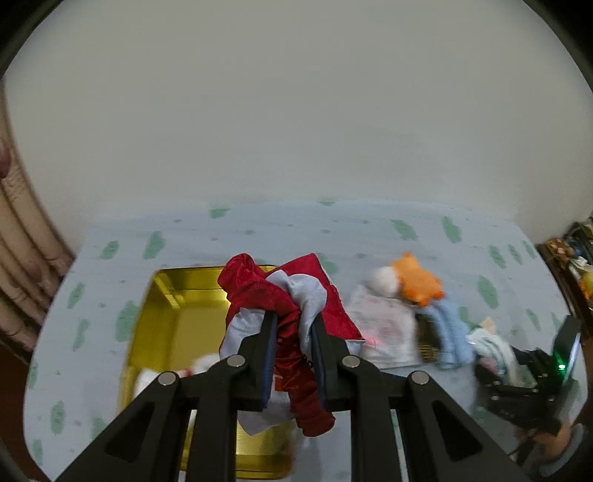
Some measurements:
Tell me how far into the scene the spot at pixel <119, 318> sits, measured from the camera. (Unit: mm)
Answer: 266 millimetres.
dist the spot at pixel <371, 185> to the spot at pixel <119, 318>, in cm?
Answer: 49.2 centimetres.
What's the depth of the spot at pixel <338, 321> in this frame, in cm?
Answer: 12.0 centimetres.
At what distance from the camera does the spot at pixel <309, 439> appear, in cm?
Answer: 17.6 centimetres.
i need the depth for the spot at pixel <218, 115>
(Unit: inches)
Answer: 11.7 inches.
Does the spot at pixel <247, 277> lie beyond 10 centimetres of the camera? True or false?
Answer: True.
